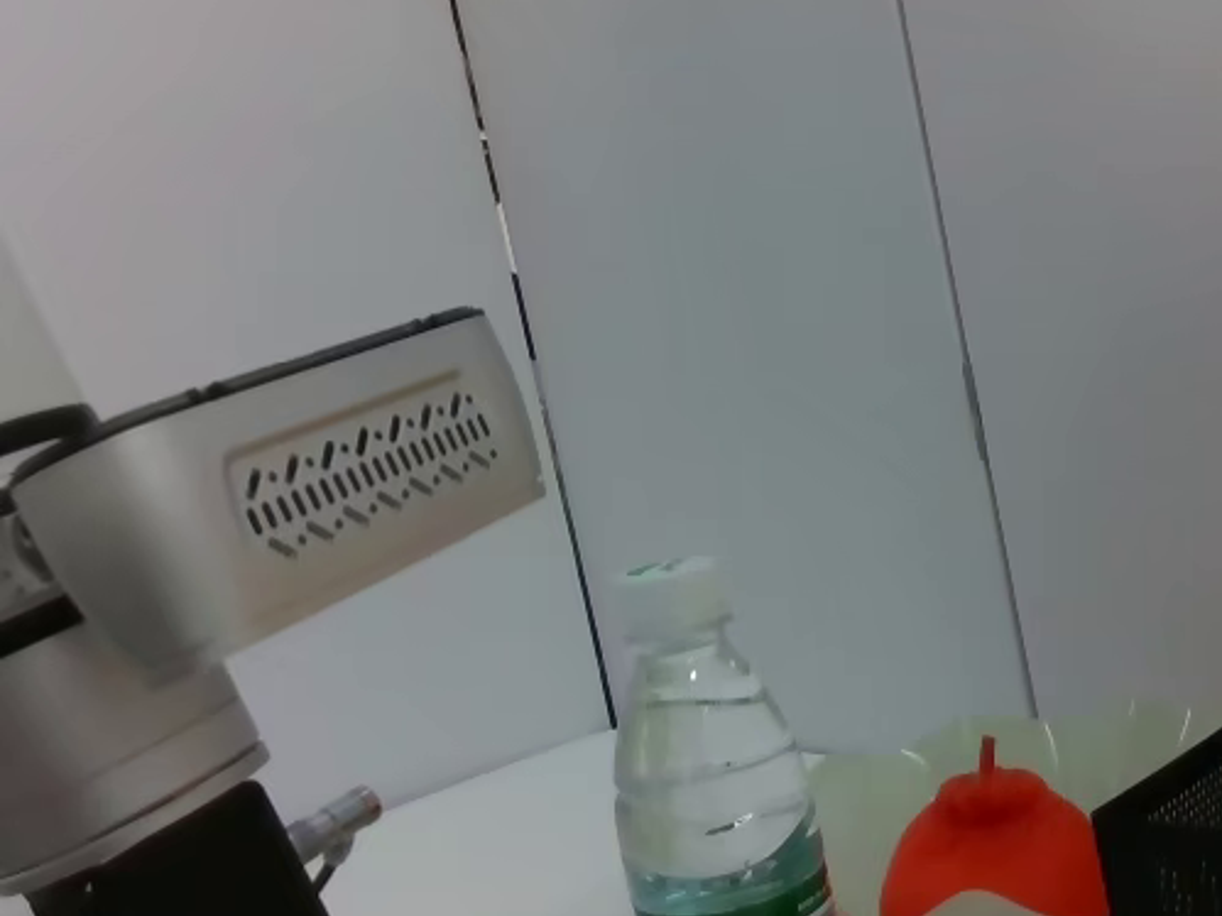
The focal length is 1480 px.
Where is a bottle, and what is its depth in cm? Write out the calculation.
Position in the image: (723, 870)
Edge pixels: (620, 841), (812, 802)
Apparent size = √((812 − 620)² + (841 − 802)²) = 196 px
Actual size ≈ 5.8 cm
Distance = focal length × actual size / apparent size = 1480 × 5.8 / 196 = 43.8 cm
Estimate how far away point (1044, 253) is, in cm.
64.5
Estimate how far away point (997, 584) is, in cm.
71.2
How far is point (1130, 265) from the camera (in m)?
0.612
